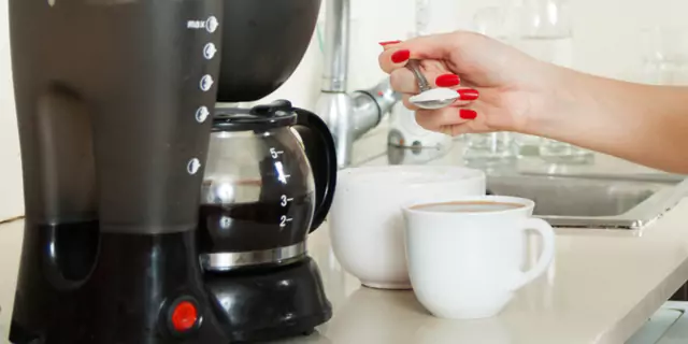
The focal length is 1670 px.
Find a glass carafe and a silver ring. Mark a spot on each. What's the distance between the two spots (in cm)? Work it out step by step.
Glass carafe: pixel (263, 185), depth ~ 125.0 cm
Silver ring: pixel (251, 257), depth ~ 124.1 cm
Difference across the image ~ 5.4 cm
Depth difference = 125.0 - 124.1 = 0.9 cm
Straight-line distance = sqrt(difference across the image**2 + depth difference**2) = sqrt(5.4**2 + 0.9**2) = 5.5 cm
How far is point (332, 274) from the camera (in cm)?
150.3
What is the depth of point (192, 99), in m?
1.162
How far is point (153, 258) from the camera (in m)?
1.168
